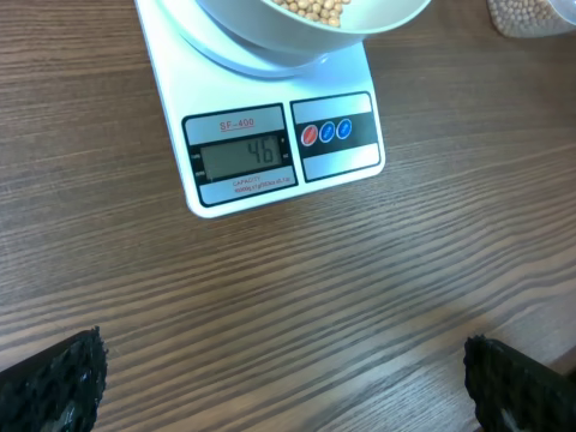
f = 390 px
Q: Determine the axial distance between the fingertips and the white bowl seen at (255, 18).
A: I'd say 5 in.
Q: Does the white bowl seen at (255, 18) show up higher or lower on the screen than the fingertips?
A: The white bowl seen at (255, 18) is higher in the picture.
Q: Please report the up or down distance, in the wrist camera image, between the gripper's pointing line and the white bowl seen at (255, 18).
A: You need 3 in up.
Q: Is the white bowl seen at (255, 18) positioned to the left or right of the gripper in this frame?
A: Should be left.
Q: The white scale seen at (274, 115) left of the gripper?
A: Yep
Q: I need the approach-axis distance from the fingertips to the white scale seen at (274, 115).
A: Estimated 7 in.
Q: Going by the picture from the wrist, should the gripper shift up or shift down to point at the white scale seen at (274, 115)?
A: Go up to aim at the white scale seen at (274, 115).
